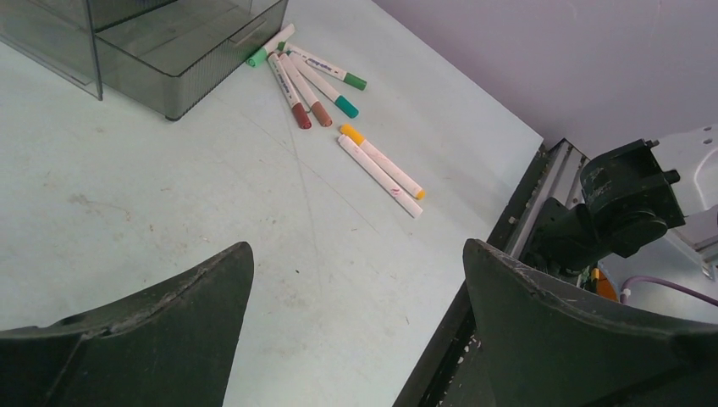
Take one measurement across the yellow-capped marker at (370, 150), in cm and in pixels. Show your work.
Actual size ~ 12.3 cm
Endpoints: (342, 125), (423, 197)
Apparent size = sqrt((423 - 342)**2 + (197 - 125)**2) = 108 px
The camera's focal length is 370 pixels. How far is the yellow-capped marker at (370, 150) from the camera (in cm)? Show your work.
Depth = focal length * actual size / apparent size = 370 * 12.3 / 108 = 42.1 cm
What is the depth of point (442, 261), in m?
0.37
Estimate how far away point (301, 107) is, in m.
0.41
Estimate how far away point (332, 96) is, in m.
0.45
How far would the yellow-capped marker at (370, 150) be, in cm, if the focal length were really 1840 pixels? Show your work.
Depth = focal length * actual size / apparent size = 1840 * 12.3 / 108 = 209.6 cm
